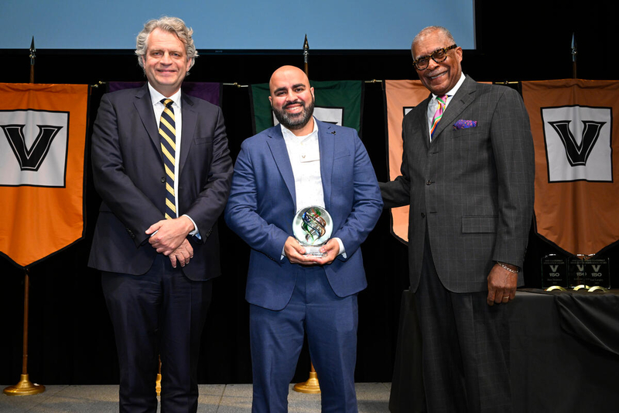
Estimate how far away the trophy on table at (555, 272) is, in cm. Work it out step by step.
Edge pixels: (554, 253), (554, 285)
Physical size: about 18.1 cm
Size in the image = 285 - 253 = 32 px
Focal length: about 500 px
Distance = focal length * physical size / size in the image = 500 * 18.1 / 32 = 282.8 cm
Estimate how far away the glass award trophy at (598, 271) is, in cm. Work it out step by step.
Edge pixels: (597, 257), (597, 286)
Physical size: about 15.8 cm
Size in the image = 286 - 257 = 29 px
Distance = focal length * physical size / size in the image = 500 * 15.8 / 29 = 272.4 cm
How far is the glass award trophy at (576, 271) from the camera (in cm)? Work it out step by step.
Edge pixels: (574, 256), (574, 286)
Physical size: about 16.7 cm
Size in the image = 286 - 256 = 30 px
Distance = focal length * physical size / size in the image = 500 * 16.7 / 30 = 278.3 cm
